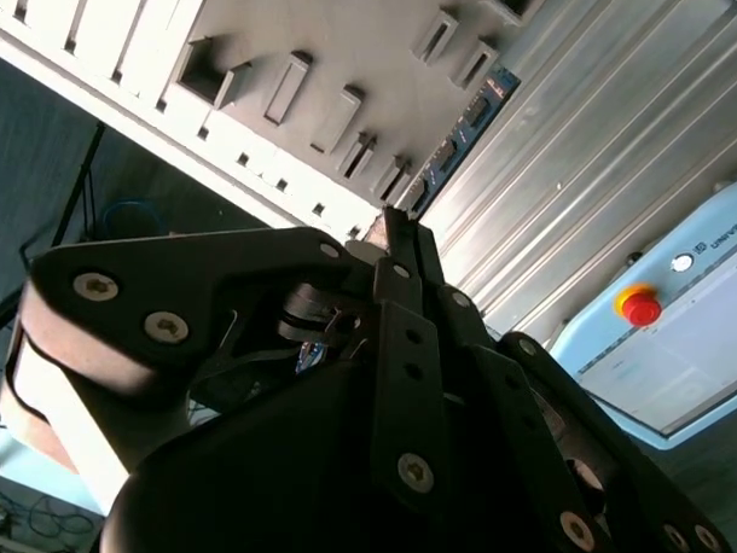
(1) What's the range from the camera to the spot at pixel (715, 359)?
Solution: 18 inches
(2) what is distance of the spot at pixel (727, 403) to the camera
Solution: 20 inches
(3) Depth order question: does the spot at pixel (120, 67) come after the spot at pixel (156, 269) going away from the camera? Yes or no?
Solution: yes
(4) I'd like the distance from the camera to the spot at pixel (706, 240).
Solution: 15 inches
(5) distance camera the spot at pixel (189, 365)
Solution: 3 inches
